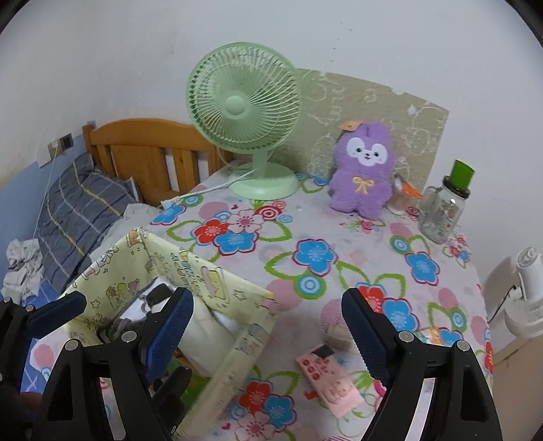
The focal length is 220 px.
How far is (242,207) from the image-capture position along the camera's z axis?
0.462m

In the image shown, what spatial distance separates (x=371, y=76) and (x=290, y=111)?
259 mm

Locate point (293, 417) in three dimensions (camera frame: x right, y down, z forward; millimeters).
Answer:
(26, 208, 166)

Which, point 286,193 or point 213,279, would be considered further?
point 286,193

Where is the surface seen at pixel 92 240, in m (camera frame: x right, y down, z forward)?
(-0.670, 0.066, 0.629)

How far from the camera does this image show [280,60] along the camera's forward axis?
0.285m

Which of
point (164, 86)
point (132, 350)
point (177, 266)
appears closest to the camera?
point (132, 350)

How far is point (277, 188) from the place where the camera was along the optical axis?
0.493 meters

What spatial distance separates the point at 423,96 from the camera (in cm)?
36.6

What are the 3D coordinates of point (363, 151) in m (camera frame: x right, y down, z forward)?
(0.194, -0.147, 0.427)

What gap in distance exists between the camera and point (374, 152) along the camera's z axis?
42.3 centimetres

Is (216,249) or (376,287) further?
(216,249)

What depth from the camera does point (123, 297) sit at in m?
0.233

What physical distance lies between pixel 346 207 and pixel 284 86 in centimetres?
27.3

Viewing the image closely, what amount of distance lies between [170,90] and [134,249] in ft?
1.983

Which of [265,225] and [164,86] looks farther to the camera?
[164,86]

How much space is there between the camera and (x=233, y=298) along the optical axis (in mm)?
213

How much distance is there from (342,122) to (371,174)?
6.60 inches

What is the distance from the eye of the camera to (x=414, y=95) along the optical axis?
1.231 ft

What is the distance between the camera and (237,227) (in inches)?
16.09

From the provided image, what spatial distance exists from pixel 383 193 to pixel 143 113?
2.773ft

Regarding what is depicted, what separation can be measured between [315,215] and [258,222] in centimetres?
11.9

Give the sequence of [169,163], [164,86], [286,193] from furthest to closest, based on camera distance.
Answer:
[169,163] → [164,86] → [286,193]
